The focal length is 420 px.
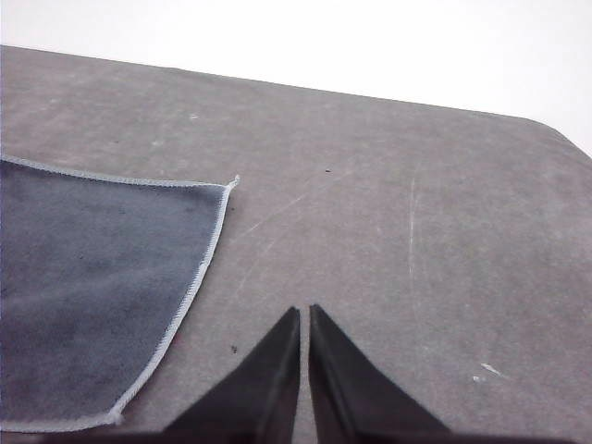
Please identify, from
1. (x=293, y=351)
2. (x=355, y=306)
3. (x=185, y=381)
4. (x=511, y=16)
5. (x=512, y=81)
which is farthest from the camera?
(x=512, y=81)

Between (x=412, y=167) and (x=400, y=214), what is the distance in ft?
0.366

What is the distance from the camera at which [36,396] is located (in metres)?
0.208

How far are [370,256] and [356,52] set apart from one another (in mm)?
438

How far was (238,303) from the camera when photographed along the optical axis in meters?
0.278

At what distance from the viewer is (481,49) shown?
650 mm

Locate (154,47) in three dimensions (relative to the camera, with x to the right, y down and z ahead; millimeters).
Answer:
(-237, -276, 669)

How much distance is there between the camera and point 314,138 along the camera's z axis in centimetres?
52.4

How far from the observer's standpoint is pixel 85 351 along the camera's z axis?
234 millimetres

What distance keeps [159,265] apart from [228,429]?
249 mm

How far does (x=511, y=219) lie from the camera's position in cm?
41.8

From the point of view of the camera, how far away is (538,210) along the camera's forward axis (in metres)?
0.440

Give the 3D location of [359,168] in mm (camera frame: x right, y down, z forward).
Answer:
(62, -59, 470)

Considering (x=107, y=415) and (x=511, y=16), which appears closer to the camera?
(x=107, y=415)

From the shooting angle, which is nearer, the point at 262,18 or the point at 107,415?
the point at 107,415

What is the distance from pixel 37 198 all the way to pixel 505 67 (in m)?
0.662

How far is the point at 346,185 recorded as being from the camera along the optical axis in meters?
0.432

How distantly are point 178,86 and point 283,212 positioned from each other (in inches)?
13.67

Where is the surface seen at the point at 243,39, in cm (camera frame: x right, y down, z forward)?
(-9.4, -28.4, 65.7)

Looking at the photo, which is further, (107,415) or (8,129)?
(8,129)

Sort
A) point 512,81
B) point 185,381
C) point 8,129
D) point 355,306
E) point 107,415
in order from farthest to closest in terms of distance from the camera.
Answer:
point 512,81 > point 8,129 > point 355,306 > point 185,381 > point 107,415

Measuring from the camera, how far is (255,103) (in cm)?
60.1

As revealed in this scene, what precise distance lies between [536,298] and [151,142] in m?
0.394
